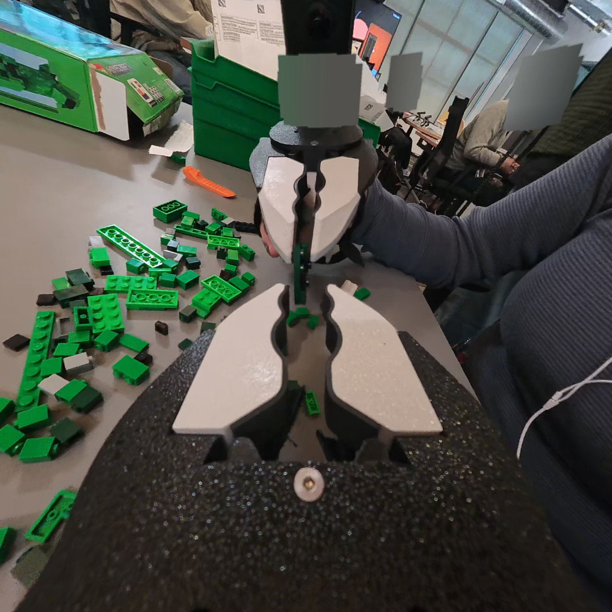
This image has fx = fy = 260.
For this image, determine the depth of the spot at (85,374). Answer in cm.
14.6 cm
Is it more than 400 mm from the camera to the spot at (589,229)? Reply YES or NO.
NO
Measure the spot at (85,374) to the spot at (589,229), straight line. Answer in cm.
44.6 cm
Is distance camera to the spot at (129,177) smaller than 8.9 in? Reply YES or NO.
NO
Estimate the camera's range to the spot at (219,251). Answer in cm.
25.0 cm
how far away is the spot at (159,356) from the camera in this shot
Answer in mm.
167 mm
